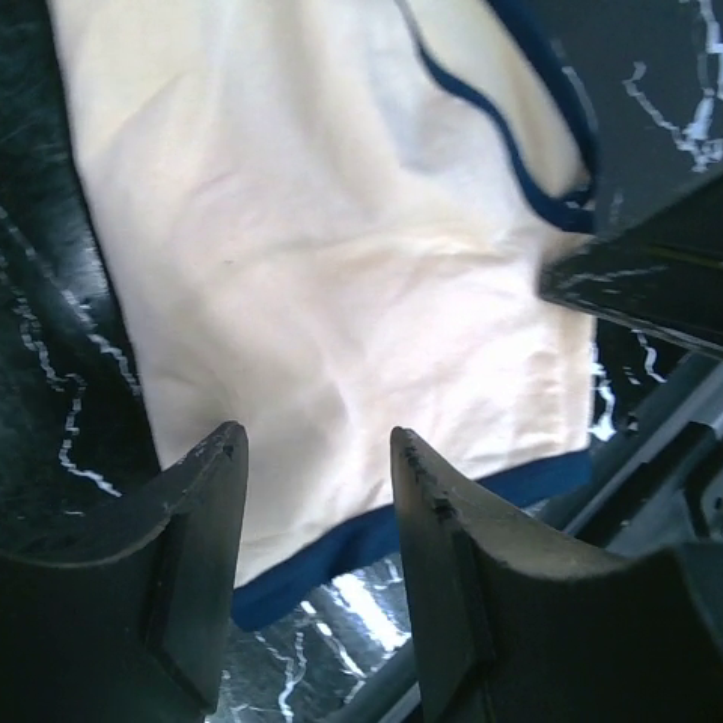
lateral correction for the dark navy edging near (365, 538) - right
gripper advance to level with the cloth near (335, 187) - 6.2 cm
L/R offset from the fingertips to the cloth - right: 0.3 cm
